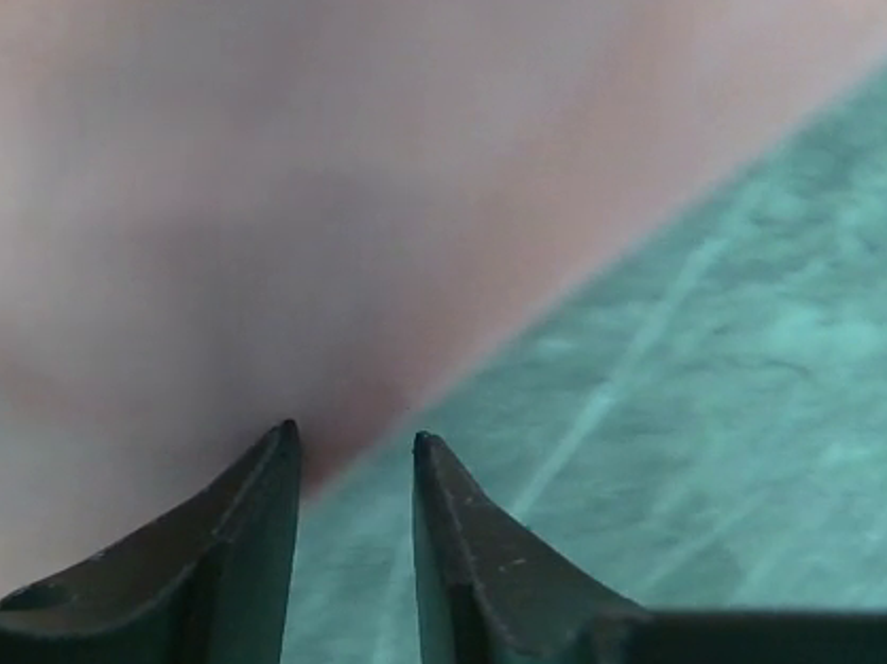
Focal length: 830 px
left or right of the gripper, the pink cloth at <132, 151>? The answer is left.
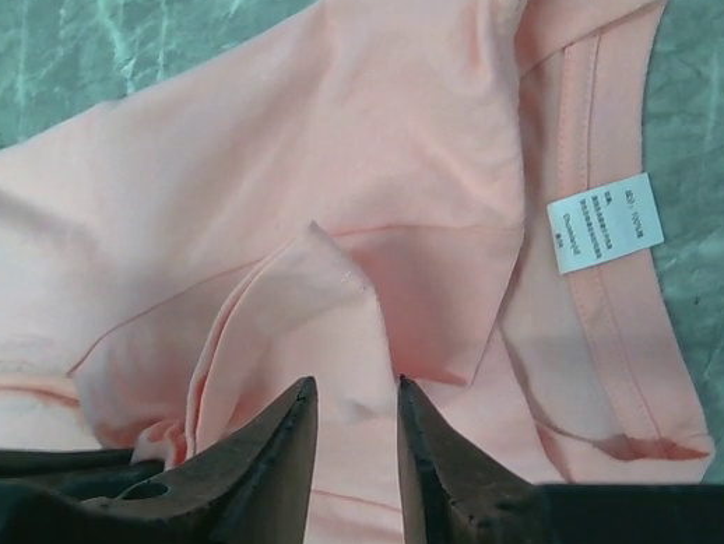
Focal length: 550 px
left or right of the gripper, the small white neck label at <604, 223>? The answer is right.
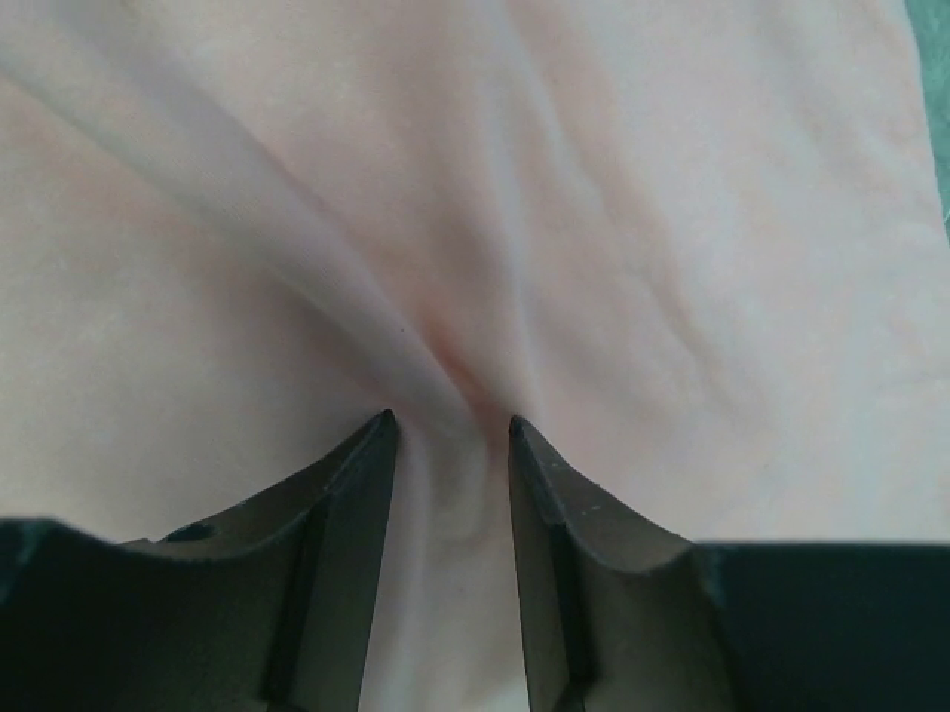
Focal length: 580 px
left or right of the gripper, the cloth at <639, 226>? The answer is right.
